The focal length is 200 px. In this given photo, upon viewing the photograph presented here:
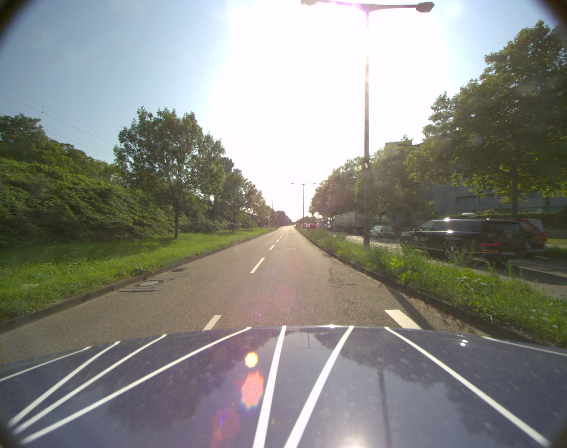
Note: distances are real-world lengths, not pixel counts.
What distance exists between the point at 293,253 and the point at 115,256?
27.0 feet

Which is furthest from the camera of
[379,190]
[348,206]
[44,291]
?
[348,206]

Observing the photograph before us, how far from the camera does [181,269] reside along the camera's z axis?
7878 mm

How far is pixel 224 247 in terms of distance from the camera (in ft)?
44.0

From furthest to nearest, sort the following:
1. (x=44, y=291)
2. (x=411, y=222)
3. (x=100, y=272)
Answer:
(x=411, y=222), (x=100, y=272), (x=44, y=291)

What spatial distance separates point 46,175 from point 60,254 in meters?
13.6

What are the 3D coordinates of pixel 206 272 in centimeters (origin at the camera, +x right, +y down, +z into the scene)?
(-288, 168, 731)

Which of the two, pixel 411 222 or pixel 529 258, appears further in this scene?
pixel 411 222

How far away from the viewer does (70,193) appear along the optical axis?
13.4 meters

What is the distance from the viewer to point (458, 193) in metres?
55.5

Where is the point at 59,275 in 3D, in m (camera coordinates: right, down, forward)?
(-6.40, 1.39, 5.67)

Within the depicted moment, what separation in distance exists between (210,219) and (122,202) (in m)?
15.8

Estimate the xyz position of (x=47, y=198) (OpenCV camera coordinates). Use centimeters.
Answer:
(-1420, -165, 1192)

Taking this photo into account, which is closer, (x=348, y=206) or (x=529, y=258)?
(x=529, y=258)

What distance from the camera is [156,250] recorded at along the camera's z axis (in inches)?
410

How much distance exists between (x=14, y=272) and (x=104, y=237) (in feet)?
21.0

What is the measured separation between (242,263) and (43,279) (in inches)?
226

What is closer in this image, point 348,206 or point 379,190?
point 379,190

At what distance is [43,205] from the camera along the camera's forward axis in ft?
37.6

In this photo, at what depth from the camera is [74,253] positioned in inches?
323

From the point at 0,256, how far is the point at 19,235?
2141 mm

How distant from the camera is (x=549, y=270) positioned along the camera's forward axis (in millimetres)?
7272

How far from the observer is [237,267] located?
308 inches
